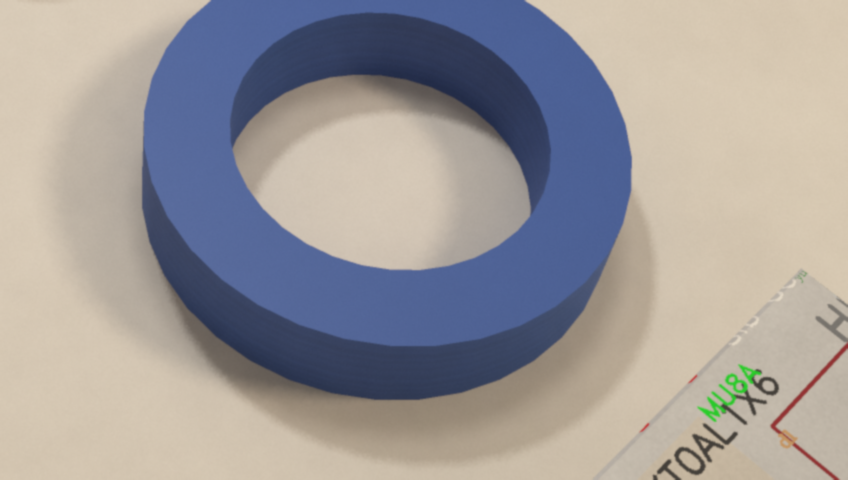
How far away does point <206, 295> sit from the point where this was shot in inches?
15.3 inches
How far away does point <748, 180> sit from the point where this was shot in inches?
17.6 inches
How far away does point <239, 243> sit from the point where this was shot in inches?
15.1 inches
